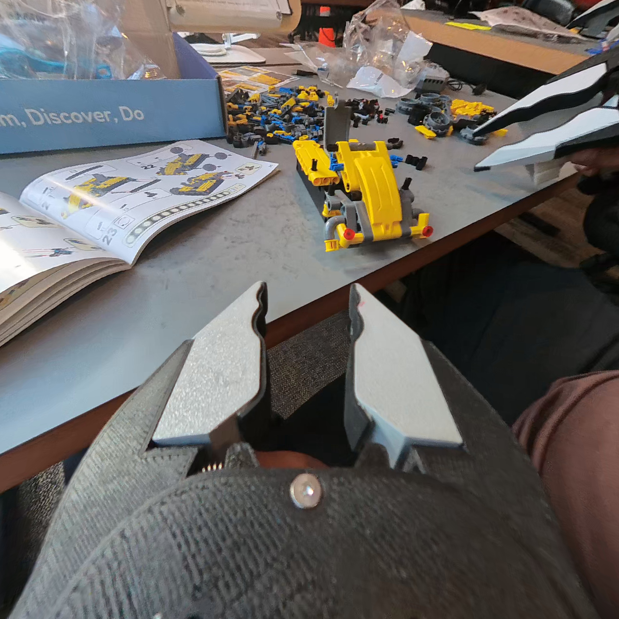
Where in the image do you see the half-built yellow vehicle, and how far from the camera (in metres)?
[365, 194], 0.188 metres

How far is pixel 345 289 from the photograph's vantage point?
0.618 ft

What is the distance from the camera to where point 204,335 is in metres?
0.095

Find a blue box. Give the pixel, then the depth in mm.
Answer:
(110, 113), 256 mm

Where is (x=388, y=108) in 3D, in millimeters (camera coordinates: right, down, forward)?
(132, -334, 432)

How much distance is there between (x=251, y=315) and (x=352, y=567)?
0.080m

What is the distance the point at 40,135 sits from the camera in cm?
24.4

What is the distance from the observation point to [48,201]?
0.656 feet

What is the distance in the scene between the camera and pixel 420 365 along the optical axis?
83 mm

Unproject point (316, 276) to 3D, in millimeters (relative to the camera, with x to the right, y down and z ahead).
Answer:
(5, -24, 188)

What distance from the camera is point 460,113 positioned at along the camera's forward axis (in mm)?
425

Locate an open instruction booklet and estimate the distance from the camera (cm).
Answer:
(110, 201), 19.9 cm

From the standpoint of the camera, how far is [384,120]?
1.300 ft

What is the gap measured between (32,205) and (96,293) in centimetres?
11.5

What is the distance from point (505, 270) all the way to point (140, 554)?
41.0cm

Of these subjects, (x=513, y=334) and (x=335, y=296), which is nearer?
(x=335, y=296)

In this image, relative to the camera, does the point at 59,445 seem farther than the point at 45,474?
No

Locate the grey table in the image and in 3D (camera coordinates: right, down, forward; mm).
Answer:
(201, 301), at (-69, -5, 166)

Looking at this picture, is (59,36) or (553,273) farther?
(553,273)

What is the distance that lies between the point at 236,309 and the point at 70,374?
0.099m

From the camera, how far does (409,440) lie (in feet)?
0.204

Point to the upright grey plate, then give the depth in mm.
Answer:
[336,122], 231 mm
